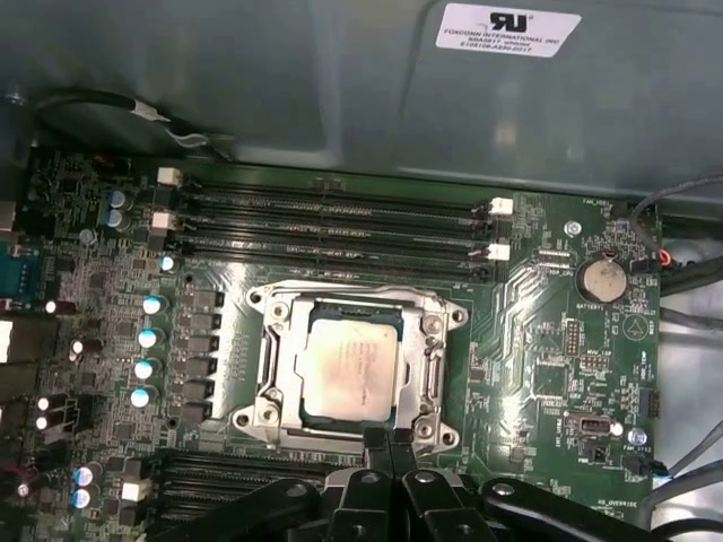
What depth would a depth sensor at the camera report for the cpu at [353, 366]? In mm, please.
That's 198mm.
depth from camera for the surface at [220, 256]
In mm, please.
The surface at [220, 256] sits about 208mm away.
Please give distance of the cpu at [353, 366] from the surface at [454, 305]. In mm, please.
The distance is about 55mm.
